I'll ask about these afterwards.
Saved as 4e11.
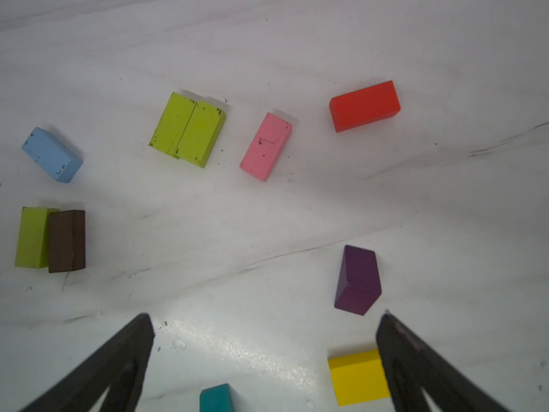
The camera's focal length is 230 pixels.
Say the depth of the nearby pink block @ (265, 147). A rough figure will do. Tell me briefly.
It's about 228 millimetres away.
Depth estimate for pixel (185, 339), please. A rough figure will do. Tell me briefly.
The camera is 237 millimetres from pixel (185, 339).
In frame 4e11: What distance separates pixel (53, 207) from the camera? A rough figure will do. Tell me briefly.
It's 252 millimetres away.
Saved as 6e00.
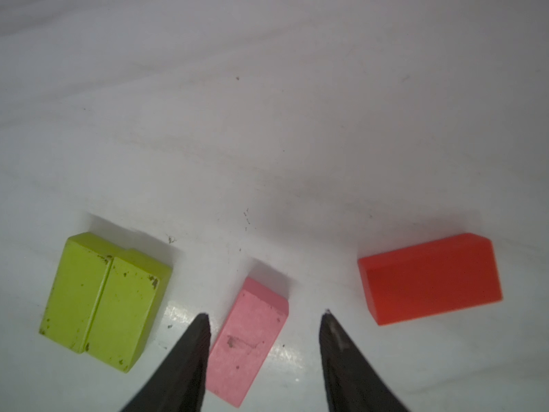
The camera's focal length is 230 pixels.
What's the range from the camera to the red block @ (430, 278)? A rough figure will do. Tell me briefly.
About 120 millimetres from the camera.
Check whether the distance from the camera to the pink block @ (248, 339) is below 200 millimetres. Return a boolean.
True
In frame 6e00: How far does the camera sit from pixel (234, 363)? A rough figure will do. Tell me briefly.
Maybe 131 millimetres.
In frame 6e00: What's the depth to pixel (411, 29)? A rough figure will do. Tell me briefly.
About 120 millimetres from the camera.
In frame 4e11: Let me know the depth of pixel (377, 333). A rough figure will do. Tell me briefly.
About 101 millimetres.
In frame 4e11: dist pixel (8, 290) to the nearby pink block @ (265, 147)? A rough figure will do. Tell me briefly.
approx 326 millimetres
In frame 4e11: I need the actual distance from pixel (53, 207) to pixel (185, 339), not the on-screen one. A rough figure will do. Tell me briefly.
roughly 206 millimetres
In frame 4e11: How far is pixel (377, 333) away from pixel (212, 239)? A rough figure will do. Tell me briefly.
approx 178 millimetres
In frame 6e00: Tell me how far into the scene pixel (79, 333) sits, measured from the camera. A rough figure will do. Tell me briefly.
Roughly 135 millimetres.
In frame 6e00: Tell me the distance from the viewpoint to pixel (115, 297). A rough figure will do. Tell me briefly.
Pixel (115, 297) sits about 131 millimetres away.
